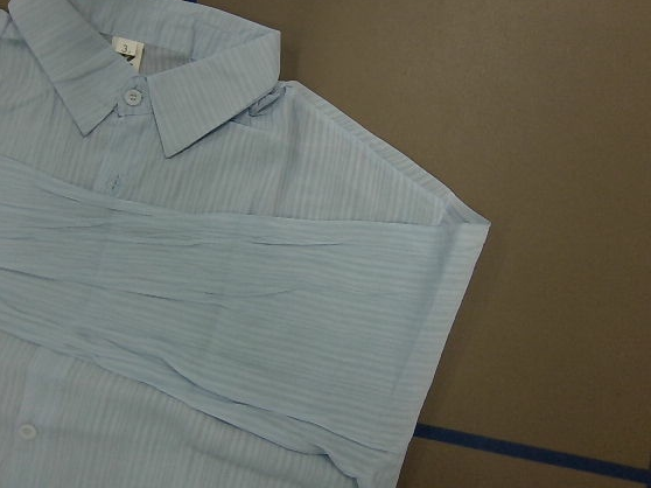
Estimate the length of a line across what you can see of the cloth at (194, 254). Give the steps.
Physical span ~ 30.7 cm
Edge pixels: (194, 421), (196, 5)
Apparent span = sqrt((196 - 194)**2 + (421 - 5)**2) = 416 px
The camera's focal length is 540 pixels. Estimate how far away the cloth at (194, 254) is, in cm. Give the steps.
Depth = focal length * physical span / apparent span = 540 * 30.7 / 416 = 39.9 cm
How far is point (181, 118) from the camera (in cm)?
40.5
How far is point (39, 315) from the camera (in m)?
0.392
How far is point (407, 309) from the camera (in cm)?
38.3
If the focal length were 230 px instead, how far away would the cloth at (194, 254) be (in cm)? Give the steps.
Depth = focal length * physical span / apparent span = 230 * 30.7 / 416 = 17.0 cm
